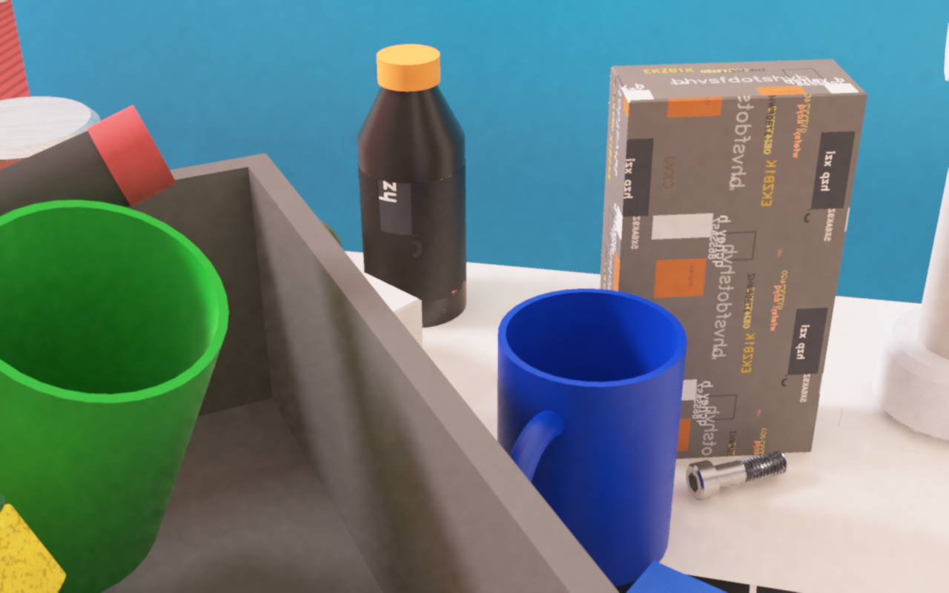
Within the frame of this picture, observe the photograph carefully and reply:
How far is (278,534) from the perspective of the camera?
49.7 centimetres

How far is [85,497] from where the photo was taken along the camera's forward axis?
14.84 inches

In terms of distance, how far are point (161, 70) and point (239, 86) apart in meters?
0.056

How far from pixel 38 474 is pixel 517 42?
19.88 inches

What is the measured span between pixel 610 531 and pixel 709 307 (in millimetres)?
104

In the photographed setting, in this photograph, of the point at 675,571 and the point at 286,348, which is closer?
the point at 675,571

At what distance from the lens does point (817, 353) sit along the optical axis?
1.711 feet

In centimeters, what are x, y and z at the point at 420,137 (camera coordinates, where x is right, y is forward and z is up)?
(-2.6, 59.4, 7.6)

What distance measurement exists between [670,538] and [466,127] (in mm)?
402

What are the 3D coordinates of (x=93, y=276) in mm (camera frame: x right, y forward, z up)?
(-126, 413, 7)

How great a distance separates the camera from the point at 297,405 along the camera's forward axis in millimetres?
535

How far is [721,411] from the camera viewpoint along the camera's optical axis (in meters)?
0.533

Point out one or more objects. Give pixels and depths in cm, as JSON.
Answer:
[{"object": "bolt", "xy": [732, 473], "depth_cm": 51.7}, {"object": "mug", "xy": [596, 423], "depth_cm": 43.5}]

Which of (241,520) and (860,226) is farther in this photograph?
(860,226)

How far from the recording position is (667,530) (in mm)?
486

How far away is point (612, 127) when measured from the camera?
49.7 cm

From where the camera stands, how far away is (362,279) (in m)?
0.437

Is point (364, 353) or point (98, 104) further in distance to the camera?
point (98, 104)
